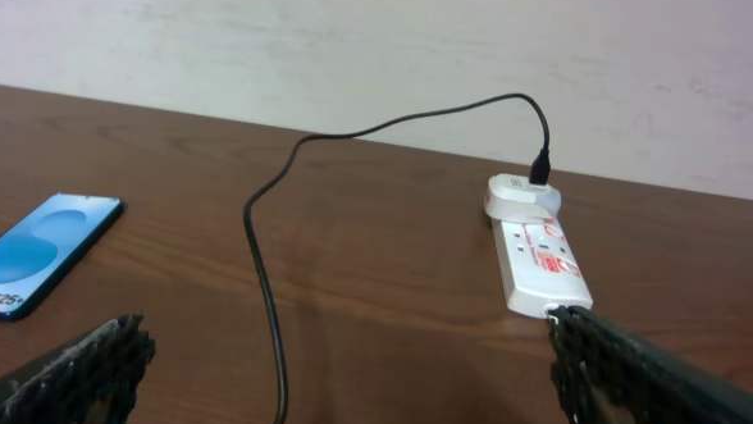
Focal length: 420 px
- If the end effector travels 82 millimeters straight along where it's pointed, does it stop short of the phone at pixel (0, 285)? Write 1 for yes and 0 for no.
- 1
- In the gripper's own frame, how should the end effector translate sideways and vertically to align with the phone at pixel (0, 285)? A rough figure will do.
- It's 0.26 meters left and 0.12 meters down.
